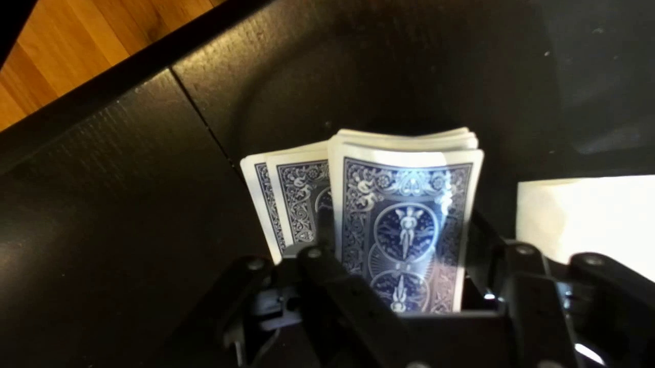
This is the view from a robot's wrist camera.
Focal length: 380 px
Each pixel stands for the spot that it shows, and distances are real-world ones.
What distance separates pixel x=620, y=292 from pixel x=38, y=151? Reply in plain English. Straight-line distance, pixel x=620, y=292 to pixel x=38, y=151: 25.7 cm.
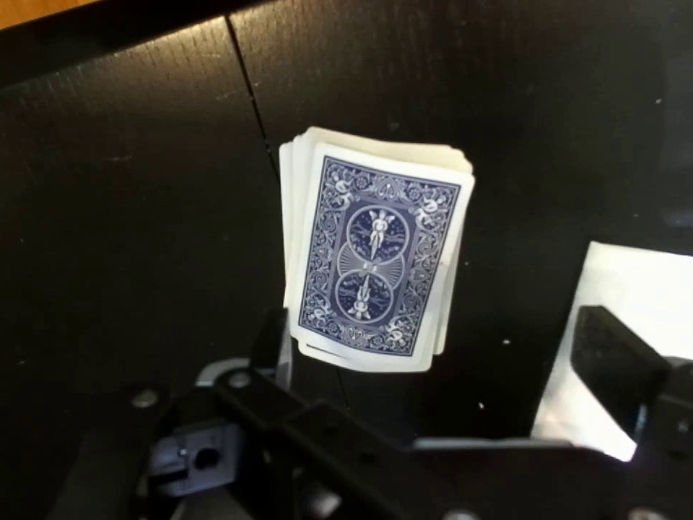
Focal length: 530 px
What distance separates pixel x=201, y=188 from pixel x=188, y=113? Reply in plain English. Straight-line distance, pixel x=201, y=188 to pixel x=188, y=113: 3.3 cm.
